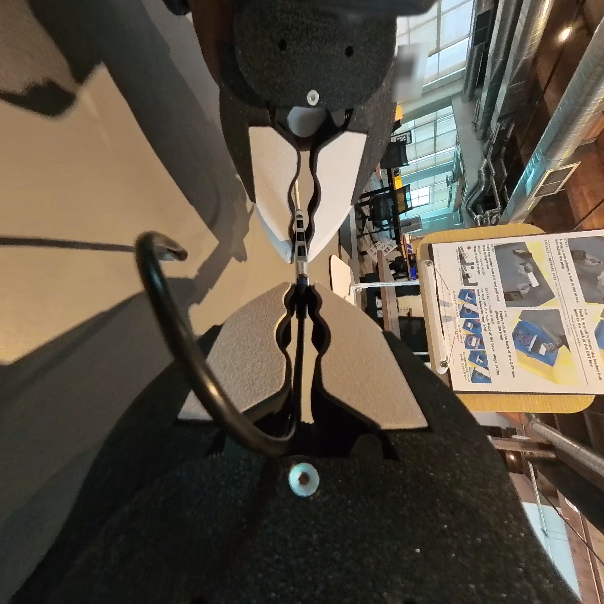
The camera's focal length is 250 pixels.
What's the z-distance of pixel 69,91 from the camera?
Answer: 12.0 cm.
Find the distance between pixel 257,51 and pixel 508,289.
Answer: 54.0 cm.
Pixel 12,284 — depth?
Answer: 9.5 cm.
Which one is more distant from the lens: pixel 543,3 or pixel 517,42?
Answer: Pixel 517,42.
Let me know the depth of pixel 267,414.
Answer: 6.9 cm.
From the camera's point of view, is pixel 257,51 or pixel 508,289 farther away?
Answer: Pixel 508,289.
